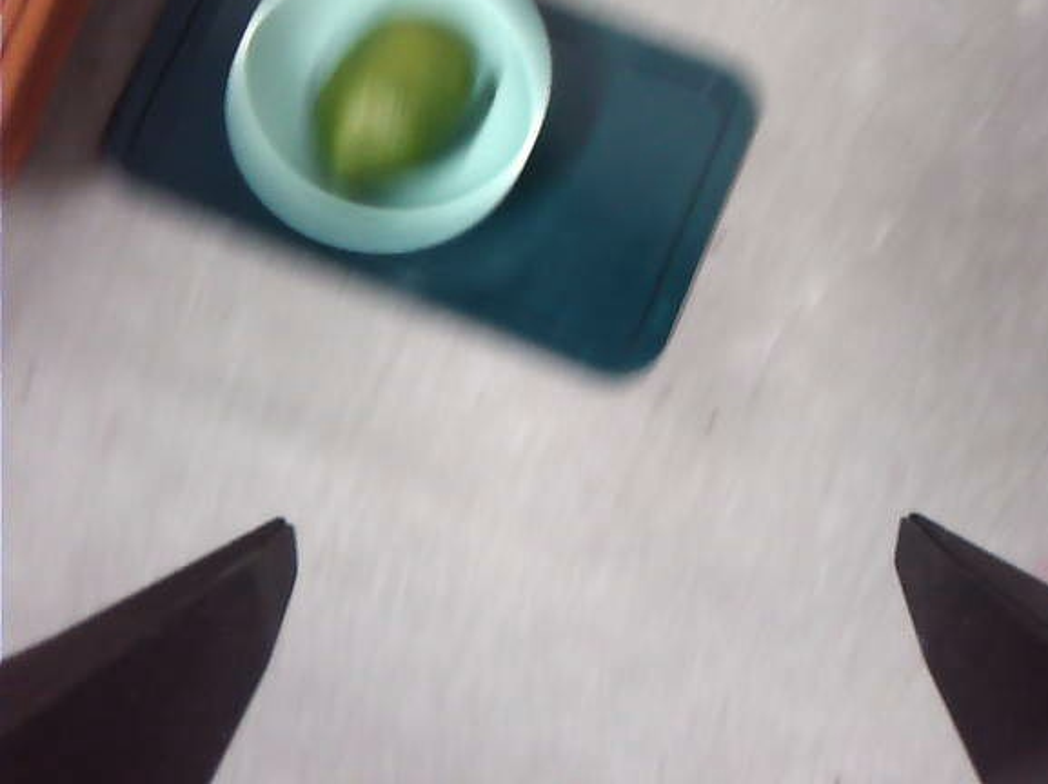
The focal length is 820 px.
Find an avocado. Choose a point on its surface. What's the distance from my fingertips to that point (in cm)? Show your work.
Where the fingertips would meet: pixel (602, 542), depth ≈ 12.3 cm
Avocado: pixel (391, 104), depth ≈ 33.0 cm
Forward = object depth − fingertip depth = 33.0 − 12.3 = 20.7 cm
Right of the fingertips ≈ -8.3 cm
Down from the fingertips ≈ -12.7 cm
Distance = √(forward² + right² + down²) = √(20.7² + (-8.3)² + (-12.7)²) = 25.7 cm
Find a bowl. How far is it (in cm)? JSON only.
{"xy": [275, 158], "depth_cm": 32.8}
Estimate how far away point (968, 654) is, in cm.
10.2
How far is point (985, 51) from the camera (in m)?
0.390
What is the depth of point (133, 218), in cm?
36.9
